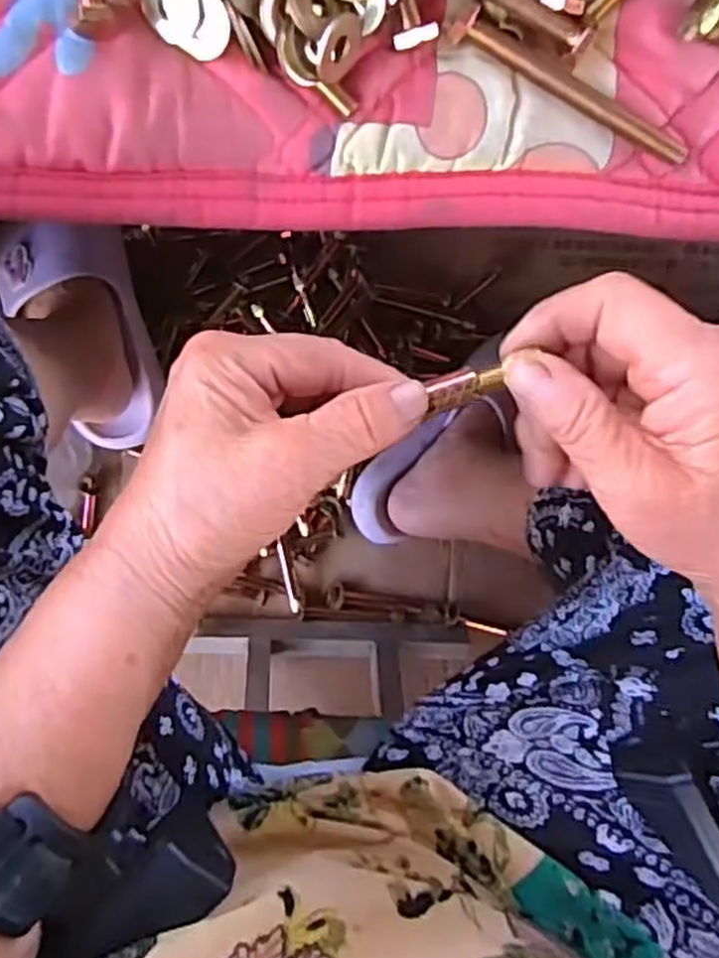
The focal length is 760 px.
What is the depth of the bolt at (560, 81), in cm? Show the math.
Edges: (468, 23), (685, 161)
Real span: about 9.9 cm
Span in the image = sqrt((685 - 468)^2 + (161 - 23)^2) = 257 px
Distance from the camera = focal length * real span / span in the image = 760 * 9.9 / 257 = 29.3 cm
